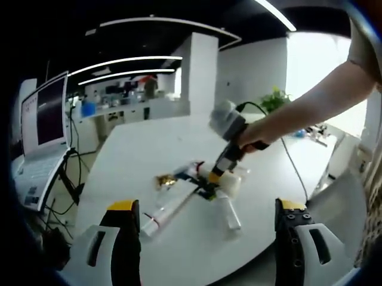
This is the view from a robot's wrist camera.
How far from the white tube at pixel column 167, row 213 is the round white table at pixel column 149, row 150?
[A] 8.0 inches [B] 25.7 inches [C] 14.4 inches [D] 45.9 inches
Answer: [C]
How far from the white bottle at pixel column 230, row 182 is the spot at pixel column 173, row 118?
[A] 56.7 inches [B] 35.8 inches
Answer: [B]
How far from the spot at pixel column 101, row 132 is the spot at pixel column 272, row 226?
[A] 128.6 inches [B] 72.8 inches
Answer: [A]
